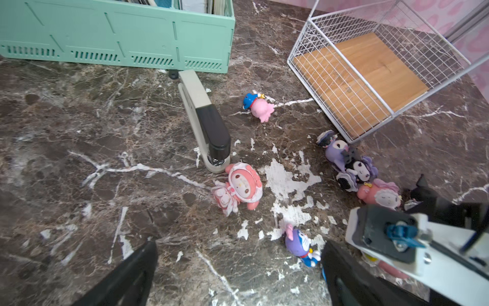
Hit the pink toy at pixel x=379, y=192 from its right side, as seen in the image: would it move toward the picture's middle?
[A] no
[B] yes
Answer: [B] yes
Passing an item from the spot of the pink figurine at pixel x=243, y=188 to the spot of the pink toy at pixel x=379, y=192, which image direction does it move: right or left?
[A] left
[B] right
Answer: [B] right
